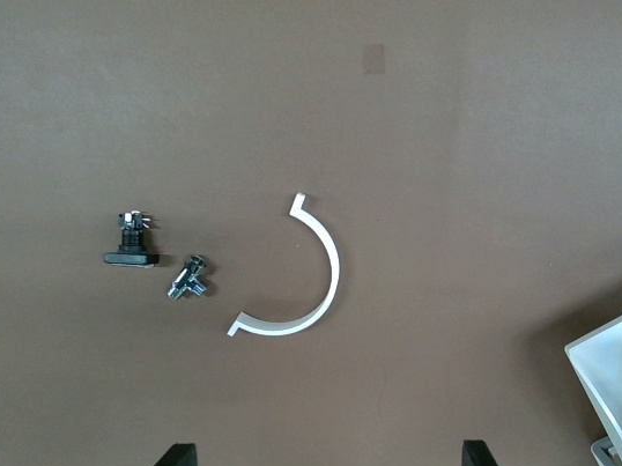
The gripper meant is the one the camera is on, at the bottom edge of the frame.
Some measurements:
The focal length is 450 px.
quick check: the white curved strip at (245,323) left or right of the tool tip
[1] right [2] left
Answer: 2
How far must you still advance to be level with the white curved strip at (245,323)?
[1] 27 cm [2] 39 cm [3] 58 cm [4] 85 cm
Answer: 2
